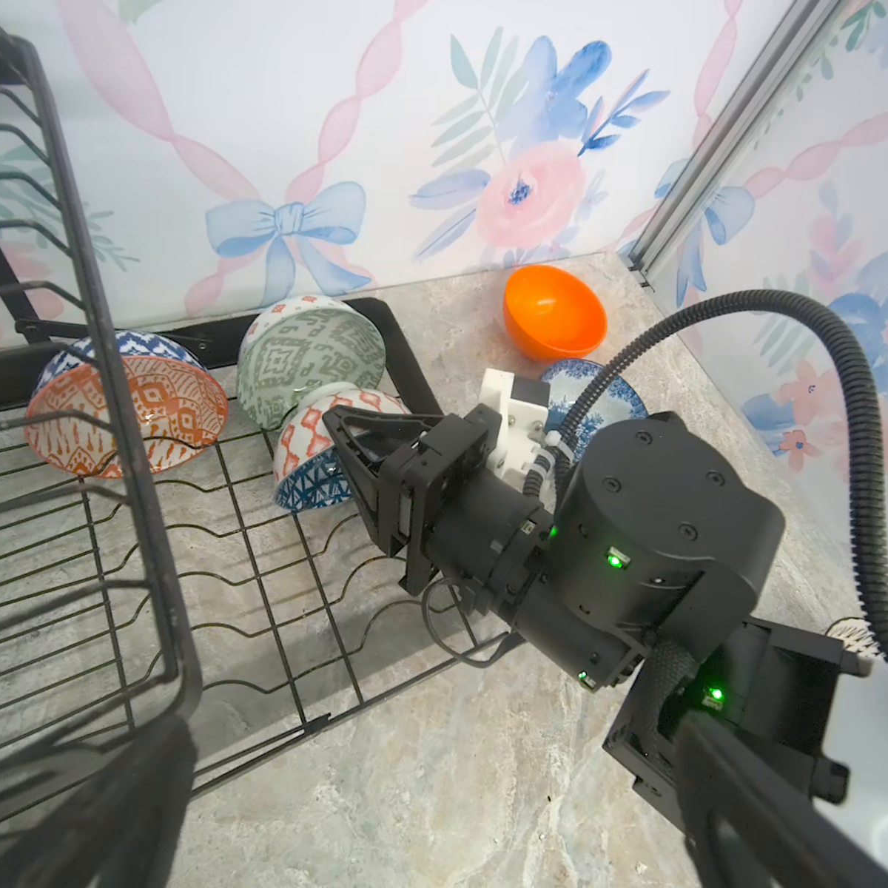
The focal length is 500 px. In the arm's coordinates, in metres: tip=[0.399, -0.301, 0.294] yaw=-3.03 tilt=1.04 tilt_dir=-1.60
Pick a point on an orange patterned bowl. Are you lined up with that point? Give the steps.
Orange patterned bowl: at (182, 405)
Going straight down, the gripper lands at: (328, 779)
Offset right in the picture ≈ -0.137 m
Offset up in the picture ≈ 0.233 m
Picture right, in the arm's axes = (cos(yaw), sin(yaw)) = (cos(-3.03), sin(-3.03)) = (-0.994, -0.111)
Picture up, in the arm's axes = (-sin(yaw), cos(yaw)) = (0.111, -0.994)
Move = offset right × picture right + offset up × picture up = -0.137 × (-0.994, -0.111) + 0.233 × (0.111, -0.994) = (0.162, -0.216) m
New position = tip + move = (0.399, -0.301) + (0.162, -0.216) = (0.561, -0.517) m
Length of the move = √(0.162² + (-0.216)²) = 0.270 m
Lined up (within 0.02 m)? 0.270 ≥ 0.02, so no
